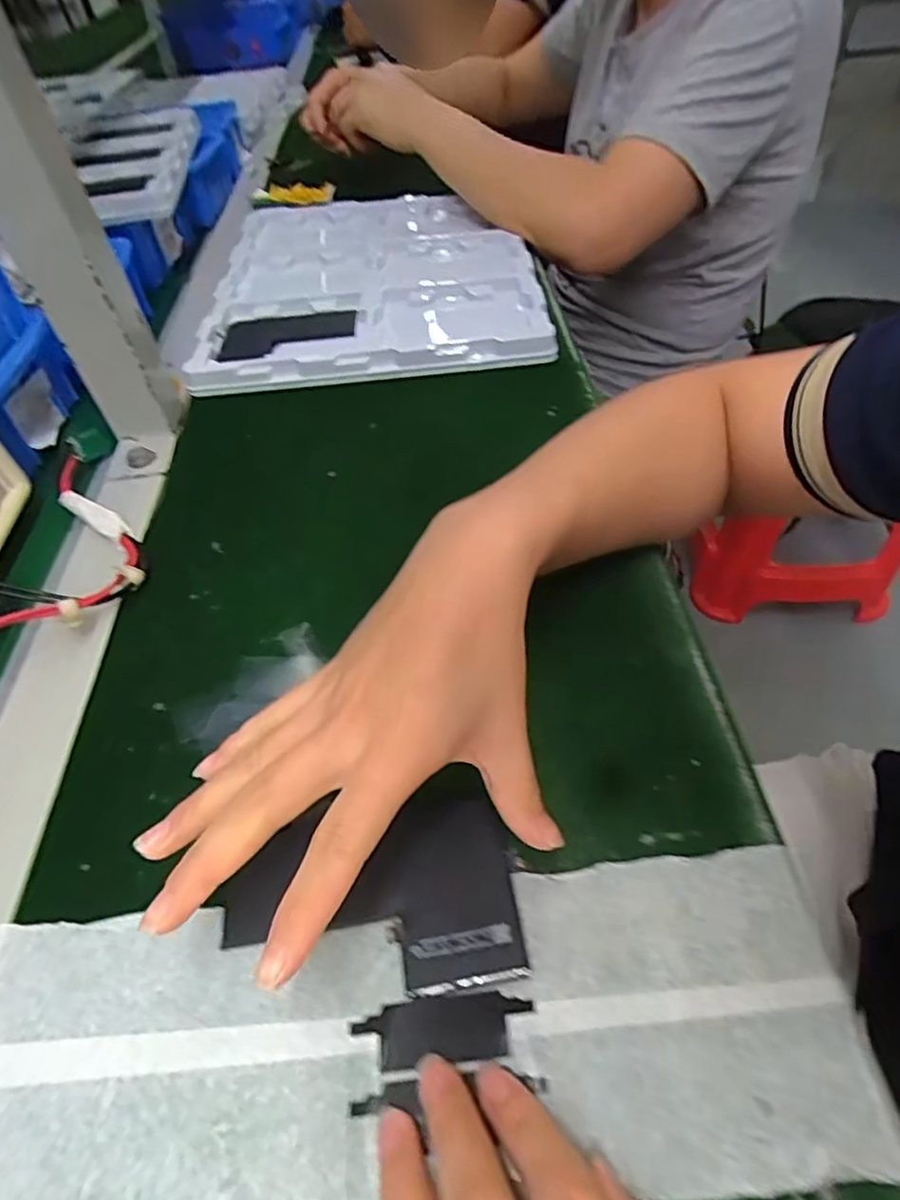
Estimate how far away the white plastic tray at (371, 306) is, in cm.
55.2
